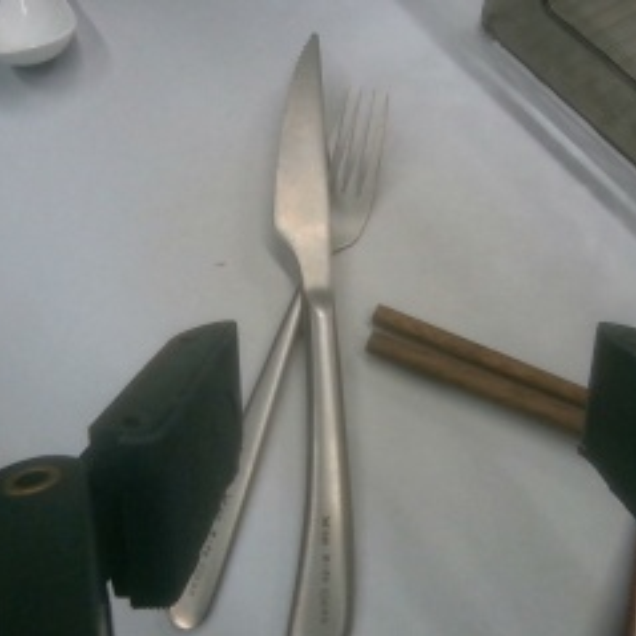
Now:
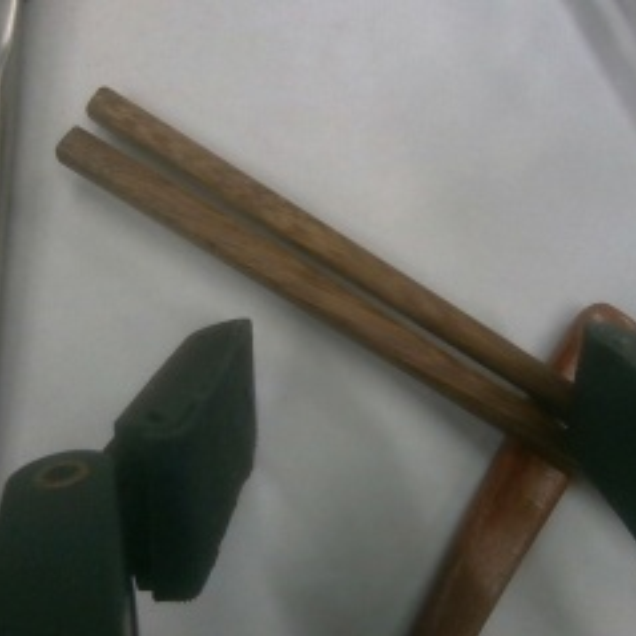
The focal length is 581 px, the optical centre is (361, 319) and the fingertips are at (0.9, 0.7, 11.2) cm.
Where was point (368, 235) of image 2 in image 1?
[543, 362]
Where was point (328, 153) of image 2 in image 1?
[503, 321]
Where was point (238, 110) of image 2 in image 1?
[449, 306]
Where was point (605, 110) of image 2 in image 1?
out of view
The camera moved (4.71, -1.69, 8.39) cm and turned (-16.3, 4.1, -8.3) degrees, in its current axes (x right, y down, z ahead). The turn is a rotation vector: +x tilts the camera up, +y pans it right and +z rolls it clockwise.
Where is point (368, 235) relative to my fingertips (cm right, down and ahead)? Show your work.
Match in image 1: (543, 362)
Lens distortion: small
With the camera's turn undone = (543, 362) rotated by (16.3, -4.1, 8.3) degrees = (504, 219)
Parallax in x = 504 − 368 = 136 px
Pixels from centre = 504 − 361 = 143 px
Depth = (focal length × move right − pixels from centre × move ahead) / parallax = (581 × 4.71 − 143 × 8.39) / 136 = (2736.51 − 1199.77) / 136 = 1536.74 / 136 = 11.3 cm
Right of the camera = (x − centre x) × depth / focal length = (368 − 361) × 11.3 / 581 = 0.1 cm
Down from the camera = (y − centre y) × depth / focal length = (235 − 319) × 11.3 / 581 = -1.6 cm
Offset = (right, down, depth) − fingertips = (0.1, -1.6, 11.3) − (0.9, 0.7, 11.2) = (-0.8, -2.3, 0.1) cm
Would closing now pinch that exact spot? no
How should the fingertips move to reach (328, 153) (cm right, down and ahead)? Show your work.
Match in image 1: (503, 321)
Lens distortion: small
With the camera's turn undone = (503, 321) rotated by (16.3, -4.1, 8.3) degrees = (474, 171)
Parallax in x = 474 − 328 = 146 px
Pixels from centre = 474 − 361 = 113 px
Depth = (focal length × move right − pixels from centre × move ahead) / parallax = (581 × 4.71 − 113 × 8.39) / 146 = (2736.51 − 948.07) / 146 = 1788.44 / 146 = 12.2 cm
Right of the camera = (x − centre x) × depth / focal length = (328 − 361) × 12.2 / 581 = -0.7 cm
Down from the camera = (y − centre y) × depth / focal length = (153 − 319) × 12.2 / 581 = -3.5 cm
Offset = (right, down, depth) − fingertips = (-0.7, -3.5, 12.2) − (0.9, 0.7, 11.2) = (-1.6, -4.2, 1.0) cm
Would closing now pinch that exact spot? no
